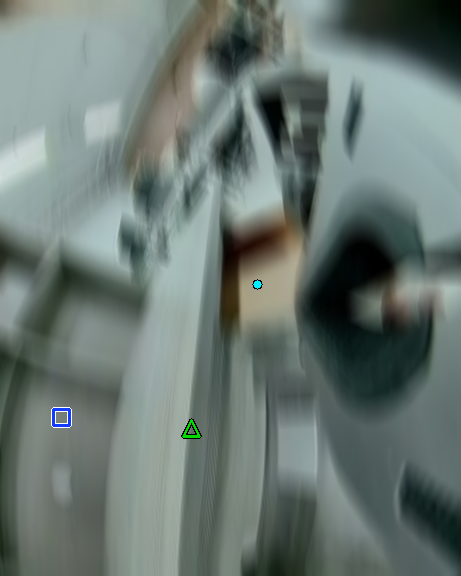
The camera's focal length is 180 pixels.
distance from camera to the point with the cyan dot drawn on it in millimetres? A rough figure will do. about 297mm
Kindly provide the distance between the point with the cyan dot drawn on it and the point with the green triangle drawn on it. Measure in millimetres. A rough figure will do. about 245mm
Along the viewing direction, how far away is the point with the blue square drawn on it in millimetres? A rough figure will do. about 248mm
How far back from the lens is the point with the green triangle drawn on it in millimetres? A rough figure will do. about 72mm
